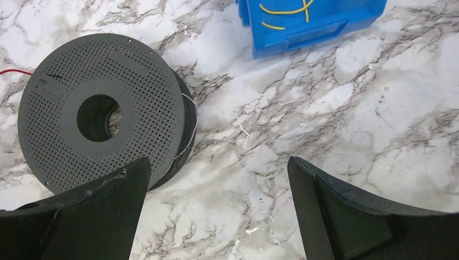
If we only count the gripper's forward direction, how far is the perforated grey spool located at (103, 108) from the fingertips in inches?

5.7 inches

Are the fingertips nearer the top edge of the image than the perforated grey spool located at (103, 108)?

No

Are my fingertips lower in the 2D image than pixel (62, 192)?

No

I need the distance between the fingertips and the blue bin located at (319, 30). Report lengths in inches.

8.6 inches

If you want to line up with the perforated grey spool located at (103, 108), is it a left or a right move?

Left

